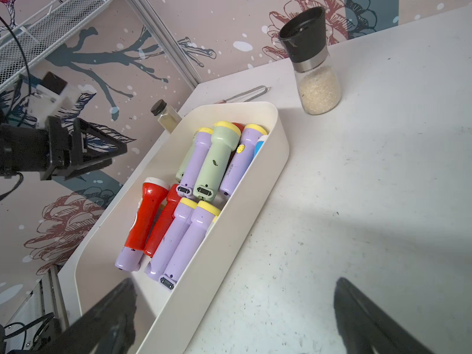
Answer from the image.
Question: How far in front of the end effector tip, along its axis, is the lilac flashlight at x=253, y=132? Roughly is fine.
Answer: Approx. 26 cm.

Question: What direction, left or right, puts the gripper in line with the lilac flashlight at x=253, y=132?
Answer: Right.

